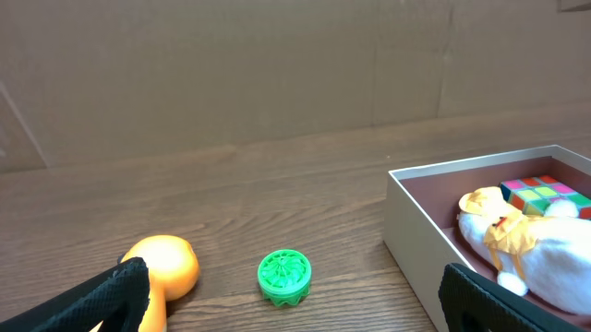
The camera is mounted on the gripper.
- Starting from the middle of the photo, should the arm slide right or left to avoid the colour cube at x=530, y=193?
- left
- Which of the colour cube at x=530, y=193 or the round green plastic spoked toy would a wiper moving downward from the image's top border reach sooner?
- the colour cube
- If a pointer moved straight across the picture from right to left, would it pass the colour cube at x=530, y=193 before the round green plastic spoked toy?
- yes
